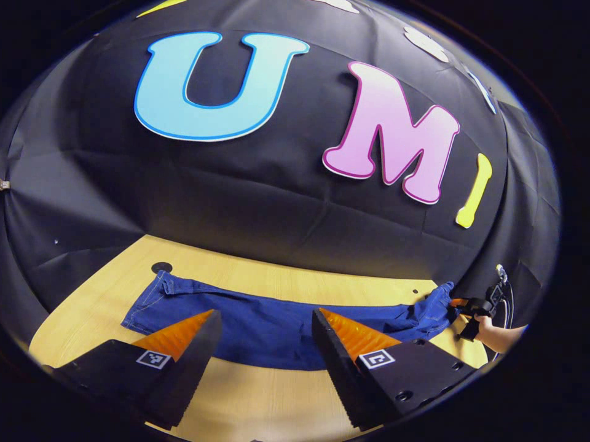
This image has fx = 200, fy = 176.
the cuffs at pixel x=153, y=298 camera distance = 30.9 centimetres
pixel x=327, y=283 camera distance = 54.7 centimetres
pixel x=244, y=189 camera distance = 39.1 centimetres
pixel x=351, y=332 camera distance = 10.6 centimetres
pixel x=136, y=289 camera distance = 31.5 centimetres
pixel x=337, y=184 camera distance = 39.3 centimetres
